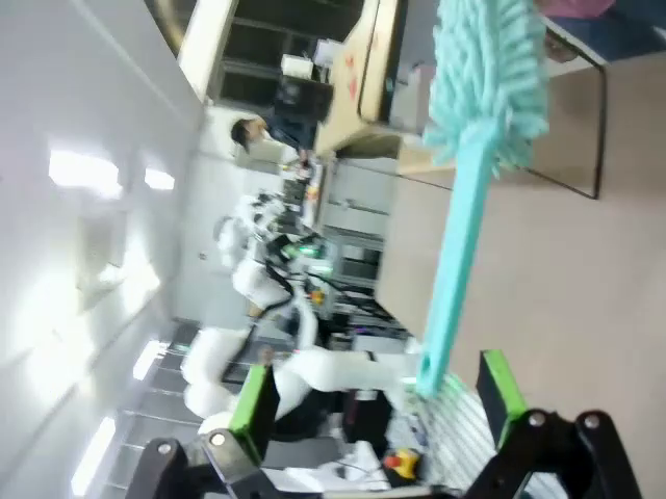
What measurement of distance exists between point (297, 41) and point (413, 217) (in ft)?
18.072

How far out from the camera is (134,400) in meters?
3.760

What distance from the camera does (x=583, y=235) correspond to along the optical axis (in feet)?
1.451

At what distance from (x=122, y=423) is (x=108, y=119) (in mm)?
2938

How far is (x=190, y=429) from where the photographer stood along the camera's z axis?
3666 mm

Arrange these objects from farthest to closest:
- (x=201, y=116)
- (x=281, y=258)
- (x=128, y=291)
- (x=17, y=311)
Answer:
1. (x=201, y=116)
2. (x=128, y=291)
3. (x=17, y=311)
4. (x=281, y=258)

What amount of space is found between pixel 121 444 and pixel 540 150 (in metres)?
3.966

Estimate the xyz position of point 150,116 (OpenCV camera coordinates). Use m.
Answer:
(-1.826, -1.497, 3.498)

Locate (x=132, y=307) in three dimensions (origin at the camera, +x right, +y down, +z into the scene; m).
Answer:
(-2.106, 0.527, 3.780)

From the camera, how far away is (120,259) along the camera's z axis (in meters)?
3.282

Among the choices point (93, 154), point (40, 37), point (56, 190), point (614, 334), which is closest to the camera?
point (614, 334)

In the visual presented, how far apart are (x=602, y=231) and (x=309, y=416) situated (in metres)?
2.706

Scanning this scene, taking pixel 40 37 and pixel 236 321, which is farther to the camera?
pixel 236 321

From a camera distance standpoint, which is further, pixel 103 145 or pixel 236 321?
pixel 236 321

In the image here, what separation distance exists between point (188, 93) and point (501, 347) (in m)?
5.344

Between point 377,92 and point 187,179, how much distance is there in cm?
584.7

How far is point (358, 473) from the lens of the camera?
1126 millimetres

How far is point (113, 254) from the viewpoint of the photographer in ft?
10.233

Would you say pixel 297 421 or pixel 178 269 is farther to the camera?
pixel 178 269

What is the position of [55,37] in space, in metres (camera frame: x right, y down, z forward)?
(-1.534, -1.266, 1.484)

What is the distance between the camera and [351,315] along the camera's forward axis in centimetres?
248.1

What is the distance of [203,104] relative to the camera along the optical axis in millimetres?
5474

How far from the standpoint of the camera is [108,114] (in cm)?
252.1
